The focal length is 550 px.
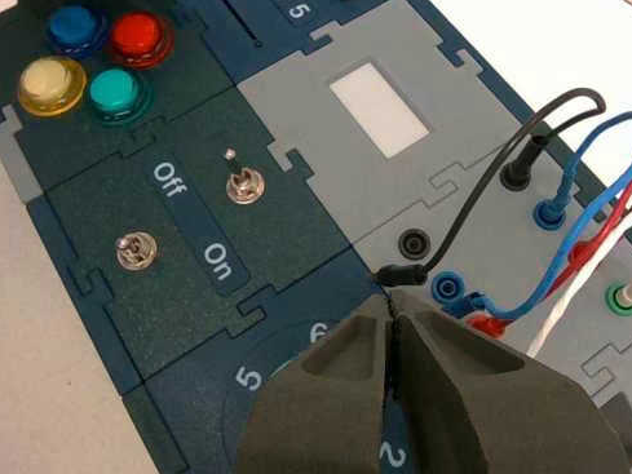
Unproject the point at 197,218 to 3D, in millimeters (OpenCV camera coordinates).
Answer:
(-51, -8, 242)

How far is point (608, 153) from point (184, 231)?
0.257 m

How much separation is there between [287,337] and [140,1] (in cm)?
19.1

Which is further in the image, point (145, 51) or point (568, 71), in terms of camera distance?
point (568, 71)

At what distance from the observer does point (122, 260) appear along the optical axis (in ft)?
0.783

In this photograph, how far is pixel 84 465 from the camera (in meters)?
0.295

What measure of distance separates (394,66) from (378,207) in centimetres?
7.4

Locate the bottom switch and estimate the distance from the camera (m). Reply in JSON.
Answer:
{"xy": [133, 248], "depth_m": 0.239}

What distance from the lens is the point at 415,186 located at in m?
0.240

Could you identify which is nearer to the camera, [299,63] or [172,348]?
[172,348]

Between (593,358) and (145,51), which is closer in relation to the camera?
(593,358)

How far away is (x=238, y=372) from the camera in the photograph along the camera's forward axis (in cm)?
21.9

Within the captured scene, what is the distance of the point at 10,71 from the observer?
277mm

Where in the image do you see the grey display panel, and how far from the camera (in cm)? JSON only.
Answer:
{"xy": [378, 110], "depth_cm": 25.5}

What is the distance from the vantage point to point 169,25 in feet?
0.914

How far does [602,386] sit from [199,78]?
223 mm

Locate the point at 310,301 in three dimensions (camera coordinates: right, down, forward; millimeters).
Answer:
(-2, 26, 227)

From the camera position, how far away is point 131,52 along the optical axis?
26.8 centimetres

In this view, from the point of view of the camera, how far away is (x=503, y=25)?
14.34 inches
